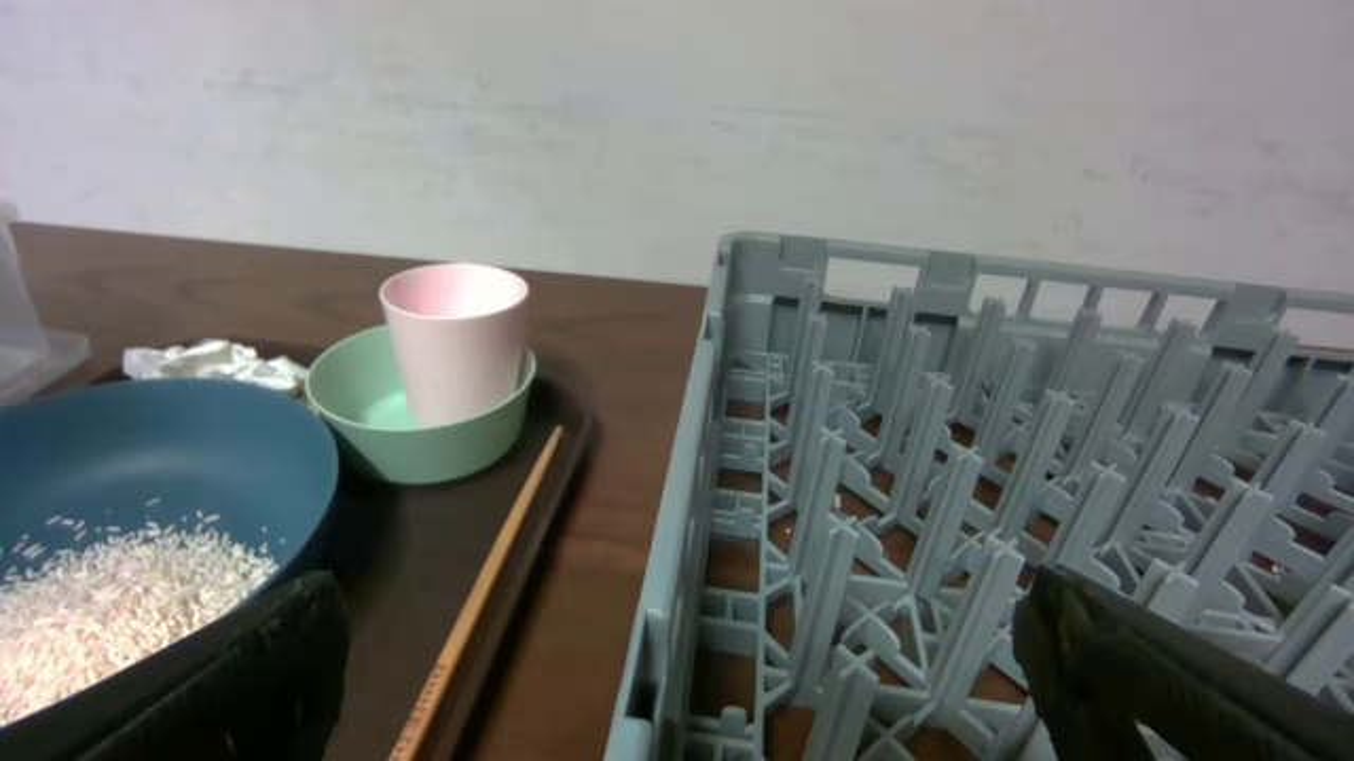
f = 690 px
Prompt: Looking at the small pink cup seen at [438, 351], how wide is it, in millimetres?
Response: 67 mm

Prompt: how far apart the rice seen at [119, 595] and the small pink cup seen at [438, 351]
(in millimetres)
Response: 163 mm

